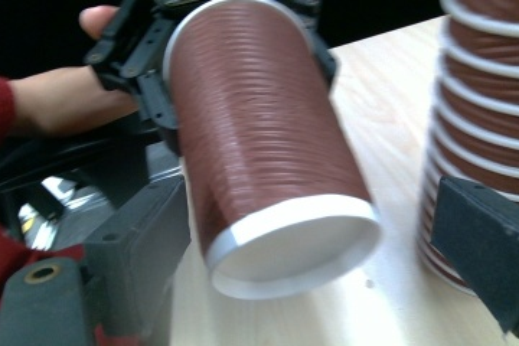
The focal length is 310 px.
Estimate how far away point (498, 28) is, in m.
0.107
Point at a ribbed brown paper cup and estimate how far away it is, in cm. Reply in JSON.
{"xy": [287, 227], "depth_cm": 9.2}
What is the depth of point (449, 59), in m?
0.140
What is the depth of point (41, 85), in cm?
37.2
